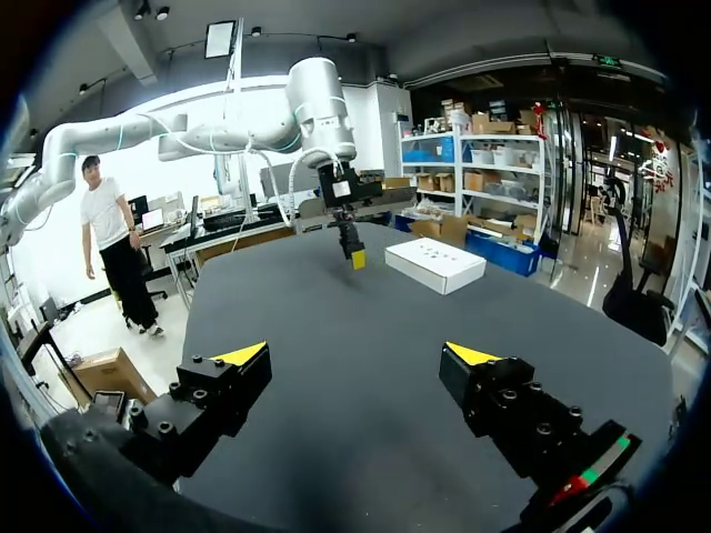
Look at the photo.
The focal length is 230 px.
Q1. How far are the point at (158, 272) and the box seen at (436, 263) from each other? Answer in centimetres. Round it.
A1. roughly 361 cm

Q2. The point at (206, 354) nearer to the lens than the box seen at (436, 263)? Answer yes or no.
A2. yes

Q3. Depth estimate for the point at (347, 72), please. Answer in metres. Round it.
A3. roughly 2.86 m

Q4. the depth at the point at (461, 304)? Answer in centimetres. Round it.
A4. roughly 38 cm

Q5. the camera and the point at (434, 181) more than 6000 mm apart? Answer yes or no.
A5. no

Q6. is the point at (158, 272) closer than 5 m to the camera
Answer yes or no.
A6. yes

